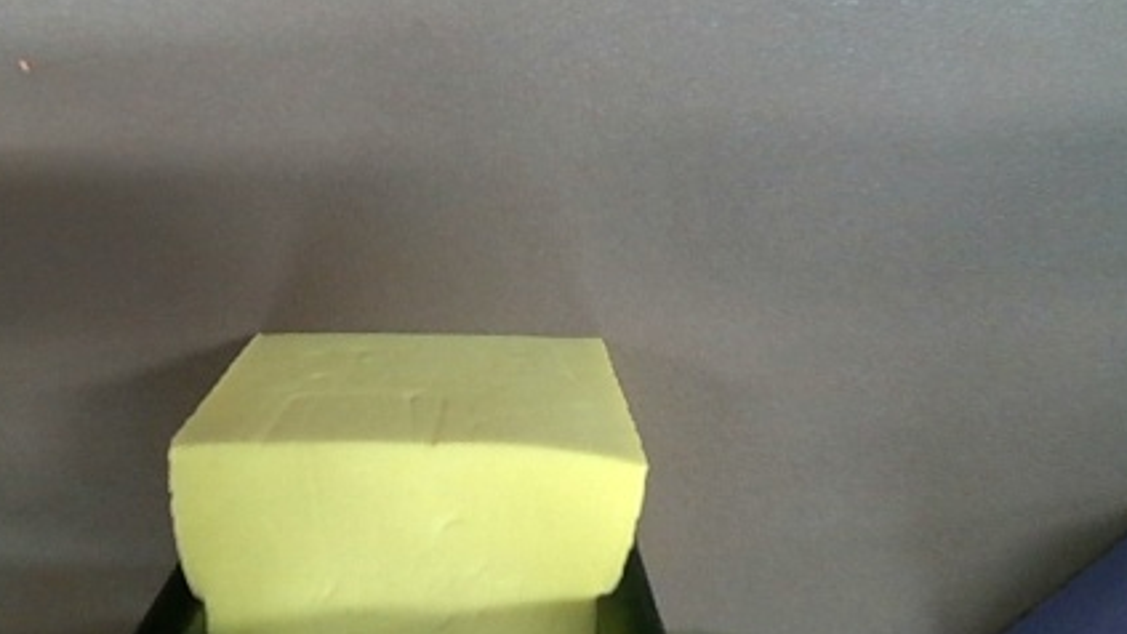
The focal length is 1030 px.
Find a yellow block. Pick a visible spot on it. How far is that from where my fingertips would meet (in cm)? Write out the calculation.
Where the fingertips would meet: at (412, 576), depth ≈ 16.4 cm
Yellow block: at (406, 510), depth ≈ 12.5 cm
Forward = object depth - fingertip depth = 12.5 - 16.4 = -3.9 cm
Right of the fingertips ≈ 0.2 cm
Down from the fingertips ≈ -2.2 cm
Straight-line distance = √(forward² + right² + down²) = √((-3.9)² + 0.2² + (-2.2)²) = 4.5 cm
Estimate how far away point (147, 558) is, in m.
0.193
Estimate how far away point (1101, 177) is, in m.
0.184
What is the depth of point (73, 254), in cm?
18.5
